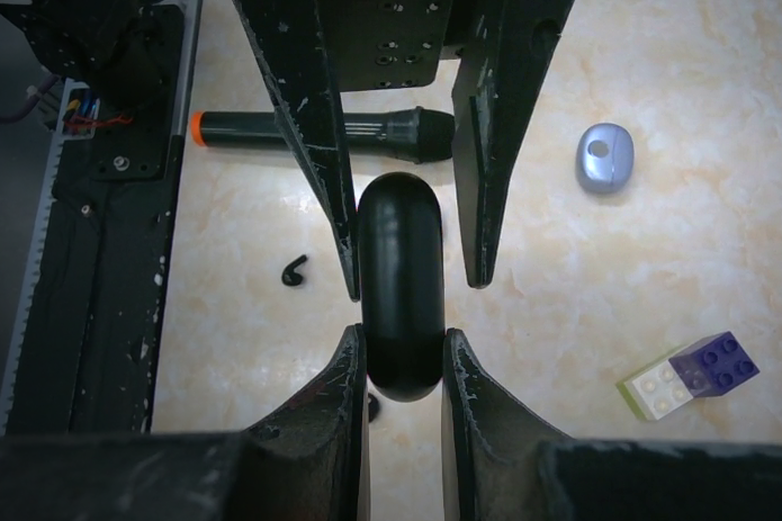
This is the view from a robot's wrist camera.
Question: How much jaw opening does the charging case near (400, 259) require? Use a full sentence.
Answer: For the charging case near (400, 259), the width is 2.3 centimeters.

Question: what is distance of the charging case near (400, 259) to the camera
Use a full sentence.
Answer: The distance from the camera to the charging case near (400, 259) comes out to 13.2 centimeters.

